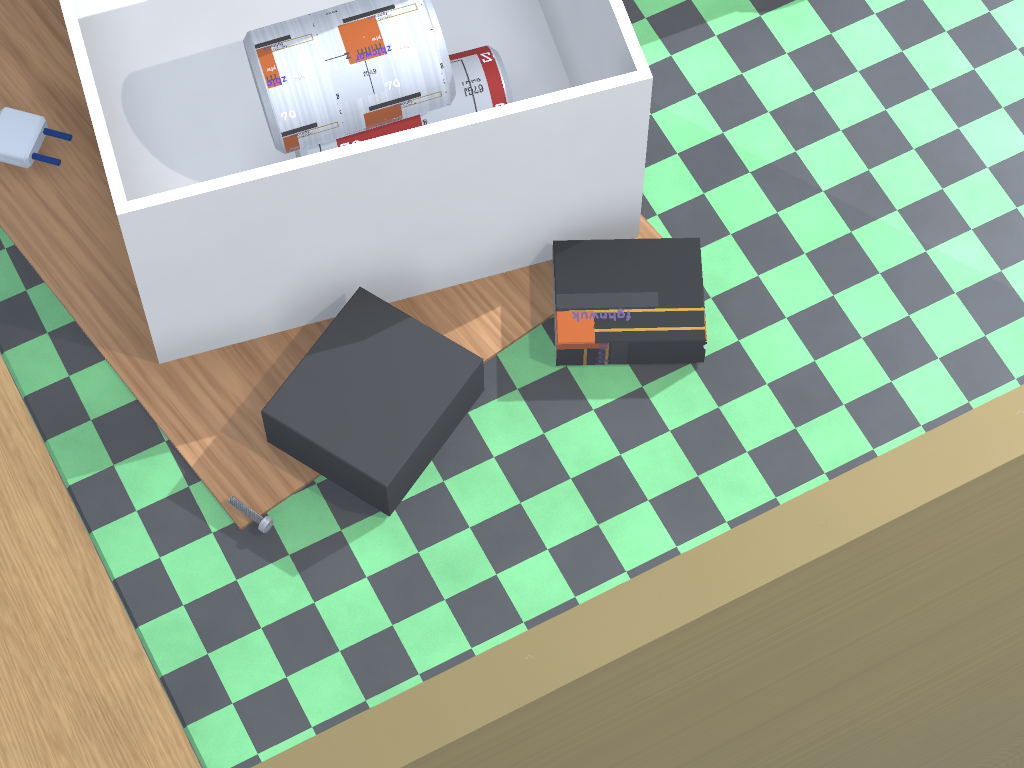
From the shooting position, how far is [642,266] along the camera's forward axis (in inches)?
55.68

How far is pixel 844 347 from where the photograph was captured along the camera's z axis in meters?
1.425

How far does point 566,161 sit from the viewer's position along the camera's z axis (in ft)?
4.446

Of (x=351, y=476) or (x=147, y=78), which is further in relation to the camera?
(x=147, y=78)

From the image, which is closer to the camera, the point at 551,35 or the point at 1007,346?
the point at 1007,346

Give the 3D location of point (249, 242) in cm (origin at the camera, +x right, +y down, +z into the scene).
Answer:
(-14.6, -7.9, 132.9)

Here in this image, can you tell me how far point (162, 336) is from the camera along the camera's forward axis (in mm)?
1390

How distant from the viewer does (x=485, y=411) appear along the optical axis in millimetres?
1406

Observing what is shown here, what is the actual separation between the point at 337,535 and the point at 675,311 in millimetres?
237

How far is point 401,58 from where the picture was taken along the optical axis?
1.366 metres

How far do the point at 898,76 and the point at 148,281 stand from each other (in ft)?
1.650

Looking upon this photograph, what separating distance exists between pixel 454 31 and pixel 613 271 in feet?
0.709

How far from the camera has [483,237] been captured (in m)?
1.402

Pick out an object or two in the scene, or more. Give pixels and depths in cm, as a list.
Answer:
- charger (25, 138): 147.2 cm

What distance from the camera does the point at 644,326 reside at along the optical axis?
1.396 meters

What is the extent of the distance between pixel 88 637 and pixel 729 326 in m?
0.815

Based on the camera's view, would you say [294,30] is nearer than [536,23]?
Yes

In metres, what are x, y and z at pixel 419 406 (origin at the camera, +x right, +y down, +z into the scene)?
(-0.053, 0.013, 1.358)
